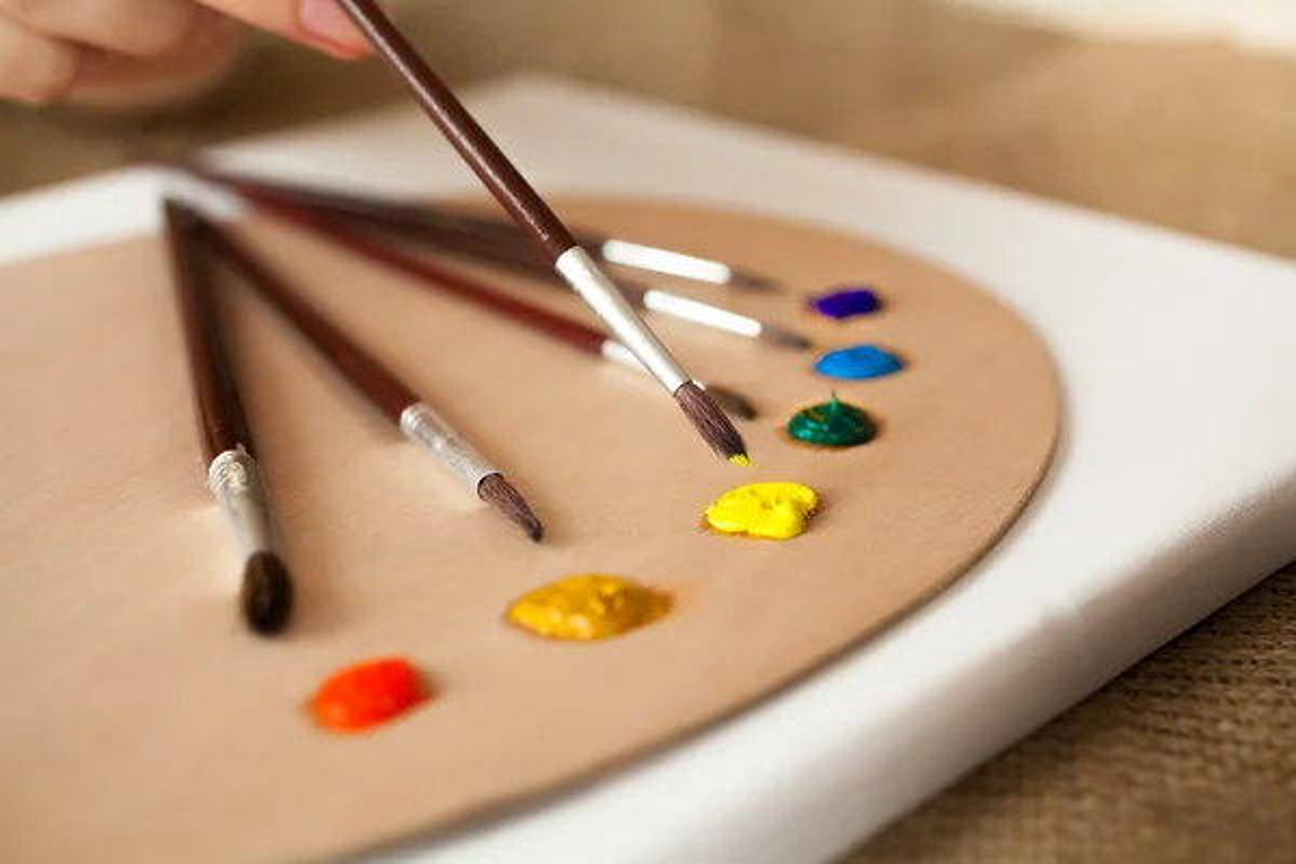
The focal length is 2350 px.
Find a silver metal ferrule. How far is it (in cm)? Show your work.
Location: (621, 316)
Opposite edges: (564, 253), (681, 385)
Size in pixels = √((681 - 564)² + (385 - 253)²) = 176 px
Actual size ≈ 2.9 cm
Distance = focal length · actual size / size in pixels = 2350 · 2.9 / 176 = 38.7 cm
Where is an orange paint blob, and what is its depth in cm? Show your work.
Location: (368, 694)
Opposite edges: (314, 711), (422, 679)
Size in pixels = √((422 - 314)² + (711 - 679)²) = 113 px
Actual size ≈ 1.6 cm
Distance = focal length · actual size / size in pixels = 2350 · 1.6 / 113 = 33.3 cm
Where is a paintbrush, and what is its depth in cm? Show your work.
Location: (495, 251)
Opposite edges: (189, 169), (811, 342)
Size in pixels = √((811 - 189)² + (342 - 169)²) = 646 px
Actual size ≈ 13.3 cm
Distance = focal length · actual size / size in pixels = 2350 · 13.3 / 646 = 48.4 cm
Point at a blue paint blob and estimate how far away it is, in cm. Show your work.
Location: (858, 363)
Opposite edges: (815, 366), (901, 363)
Size in pixels = √((901 - 815)² + (366 - 363)²) = 86 px
Actual size ≈ 1.5 cm
Distance = focal length · actual size / size in pixels = 2350 · 1.5 / 86 = 41.0 cm
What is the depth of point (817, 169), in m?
0.542
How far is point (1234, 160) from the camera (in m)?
0.551
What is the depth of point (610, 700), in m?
0.330
